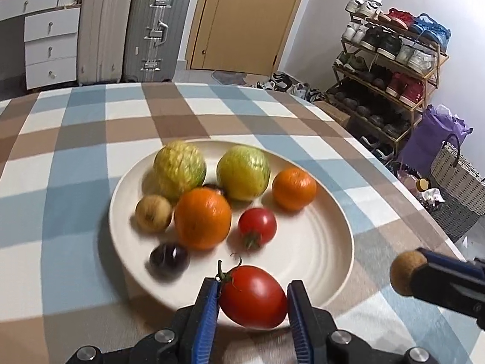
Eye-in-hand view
[request] Reading this photo right to left, which comes first, the red tomato @ (x=253, y=302) or the dark plum?
[reply] the red tomato
[request] Looking at a see-through print of this image from behind, is the small tomato @ (x=257, y=226) to the right or left of the small brown fruit @ (x=153, y=219)?
[reply] left
[request] In the camera image, the dark plum is present on which side of the red tomato @ (x=253, y=302): right or left?
[reply] left
[request] Suppose someone rolled the small tomato @ (x=257, y=226) directly at the small brown fruit @ (x=153, y=219). Would it head toward the left or right of the photo?
[reply] left
